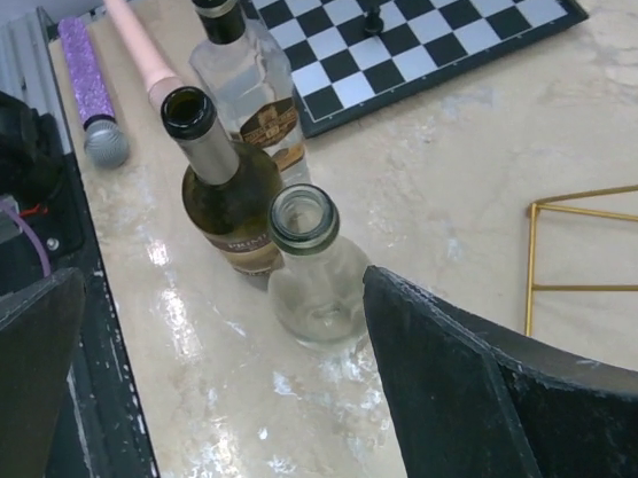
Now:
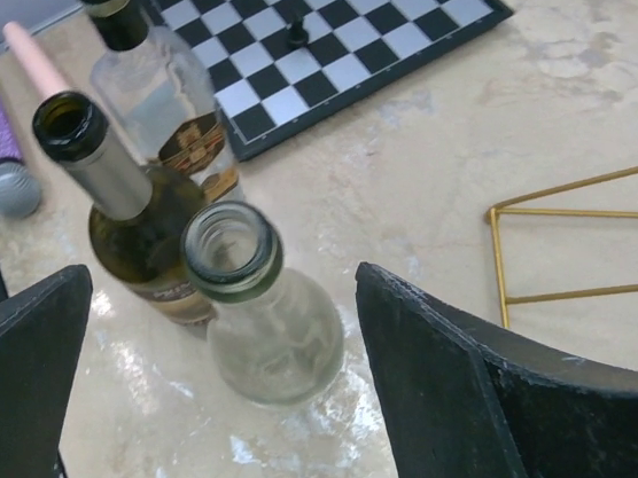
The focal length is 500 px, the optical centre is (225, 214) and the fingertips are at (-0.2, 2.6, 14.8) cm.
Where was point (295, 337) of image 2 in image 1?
[340, 292]
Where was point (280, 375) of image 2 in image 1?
[323, 323]
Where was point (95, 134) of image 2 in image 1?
[207, 122]
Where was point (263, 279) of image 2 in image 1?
[322, 242]
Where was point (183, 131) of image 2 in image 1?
[263, 111]
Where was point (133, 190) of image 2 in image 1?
[226, 164]
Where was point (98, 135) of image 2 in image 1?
[209, 123]
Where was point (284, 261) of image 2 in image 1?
[339, 231]
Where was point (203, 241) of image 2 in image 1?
[283, 209]
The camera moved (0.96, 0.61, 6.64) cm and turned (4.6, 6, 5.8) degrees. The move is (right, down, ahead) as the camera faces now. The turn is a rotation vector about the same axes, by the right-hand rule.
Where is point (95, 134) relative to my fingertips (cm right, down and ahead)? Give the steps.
Match in image 1: (207, 122)
Lens distortion: small
With the camera's turn undone = (207, 122) rotated by (-4.6, -6, -5.8) degrees = (148, 167)
Disparity in x = 148 - 95 = 53 px
Pixels from centre = 148 - 225 = -77 px
Depth = (focal length * move right - pixels from centre * move ahead) / disparity = (500 * 0.96 - (-77) * 6.64) / 53 = (480 - (-511.28)) / 53 = 991.28 / 53 = 18.7 cm
Right of the camera = (x - centre x) * depth / focal length = (95 - 225) * 18.7 / 500 = -4.9 cm
Down from the camera = (y - centre y) * depth / focal length = (134 - 214) * 18.7 / 500 = -3.0 cm
From the fingertips = (right, down, depth) - fingertips = (-4.9, -3.0, 18.7) - (-0.2, 2.6, 14.8) = (-4.7, -5.6, 3.9) cm
Between the fingers? no
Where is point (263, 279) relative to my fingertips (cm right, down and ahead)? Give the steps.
Match in image 1: (322, 242)
Lens distortion: small
With the camera's turn undone = (322, 242) rotated by (-4.6, -6, -5.8) degrees = (273, 275)
Disparity in x = 273 - 263 = 10 px
Pixels from centre = 273 - 225 = 48 px
Depth = (focal length * move right - pixels from centre * move ahead) / disparity = (500 * 0.96 - 48 * 6.64) / 10 = (480 - 318.72) / 10 = 161.28 / 10 = 16.1 cm
Right of the camera = (x - centre x) * depth / focal length = (263 - 225) * 16.1 / 500 = 1.2 cm
Down from the camera = (y - centre y) * depth / focal length = (279 - 214) * 16.1 / 500 = 2.1 cm
From the fingertips = (right, down, depth) - fingertips = (1.2, 2.1, 16.1) - (-0.2, 2.6, 14.8) = (1.4, -0.5, 1.3) cm
Between the fingers? maybe
